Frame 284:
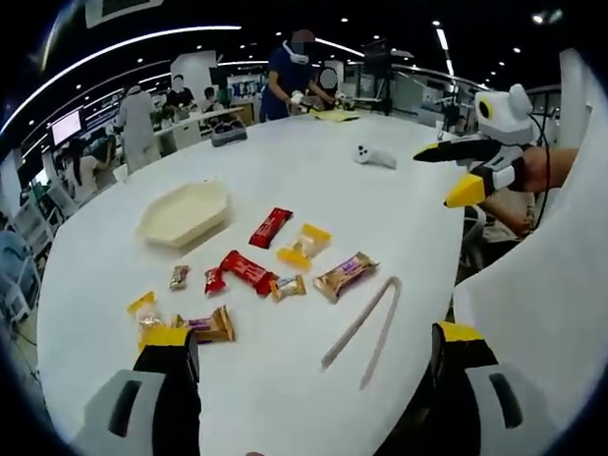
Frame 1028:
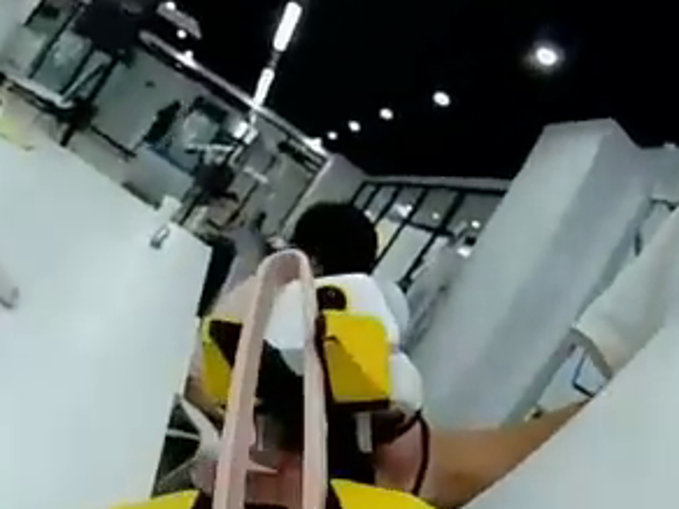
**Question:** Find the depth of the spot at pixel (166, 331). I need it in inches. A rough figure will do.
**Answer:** 30 inches

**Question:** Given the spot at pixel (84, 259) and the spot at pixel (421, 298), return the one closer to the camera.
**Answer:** the spot at pixel (84, 259)

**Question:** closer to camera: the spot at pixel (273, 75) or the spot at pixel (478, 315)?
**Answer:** the spot at pixel (478, 315)

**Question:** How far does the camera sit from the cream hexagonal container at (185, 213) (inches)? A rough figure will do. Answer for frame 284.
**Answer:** 15 inches

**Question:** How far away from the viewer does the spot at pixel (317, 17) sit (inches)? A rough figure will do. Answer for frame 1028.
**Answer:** 165 inches

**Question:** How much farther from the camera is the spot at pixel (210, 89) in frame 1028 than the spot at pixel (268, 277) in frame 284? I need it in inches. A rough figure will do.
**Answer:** 189 inches

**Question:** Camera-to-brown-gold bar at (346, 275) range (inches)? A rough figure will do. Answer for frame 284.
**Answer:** 10 inches

